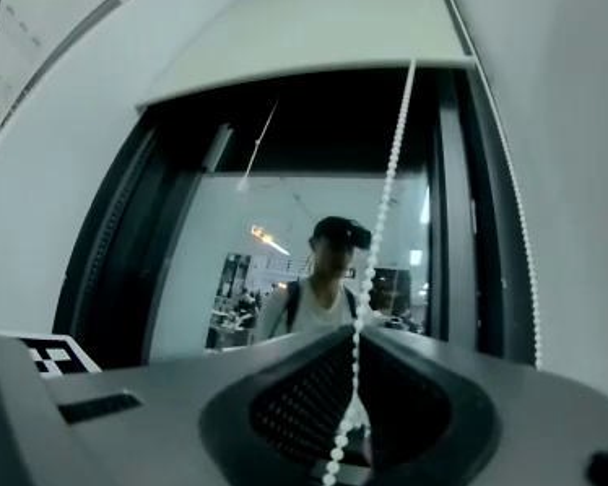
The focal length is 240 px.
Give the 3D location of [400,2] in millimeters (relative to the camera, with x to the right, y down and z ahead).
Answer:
(201, -566, 379)

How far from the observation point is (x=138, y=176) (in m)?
0.52

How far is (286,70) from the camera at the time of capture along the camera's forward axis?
374 millimetres

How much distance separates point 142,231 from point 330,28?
24.37 inches

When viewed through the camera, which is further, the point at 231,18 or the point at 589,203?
the point at 231,18

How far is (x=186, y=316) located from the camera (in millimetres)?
638

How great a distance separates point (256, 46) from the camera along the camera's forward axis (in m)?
0.44

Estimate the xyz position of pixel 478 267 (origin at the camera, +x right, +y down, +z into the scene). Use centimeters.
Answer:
(19.4, 3.4, 23.4)

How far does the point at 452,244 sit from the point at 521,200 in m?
0.10

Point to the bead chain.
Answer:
(390, 179)

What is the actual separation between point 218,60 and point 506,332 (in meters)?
0.69

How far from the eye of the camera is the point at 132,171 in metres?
0.51

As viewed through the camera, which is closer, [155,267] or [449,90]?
[449,90]

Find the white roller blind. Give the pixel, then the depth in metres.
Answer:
(311, 33), 0.403 metres

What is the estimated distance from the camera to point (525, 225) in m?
0.19

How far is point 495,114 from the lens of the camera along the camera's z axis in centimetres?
23.6

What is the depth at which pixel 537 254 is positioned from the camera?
0.17m

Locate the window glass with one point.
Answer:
(311,259)

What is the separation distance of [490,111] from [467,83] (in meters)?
0.08

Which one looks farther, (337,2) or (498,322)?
(337,2)
